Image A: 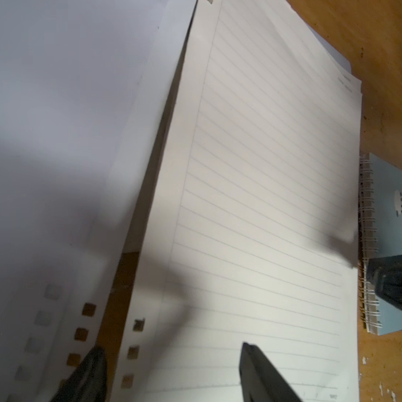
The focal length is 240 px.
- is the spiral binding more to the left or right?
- right
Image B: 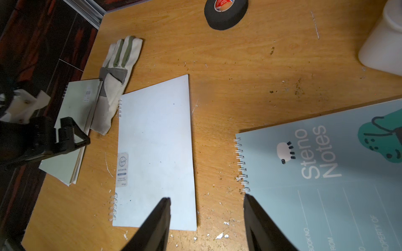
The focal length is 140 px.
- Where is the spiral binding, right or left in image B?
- left
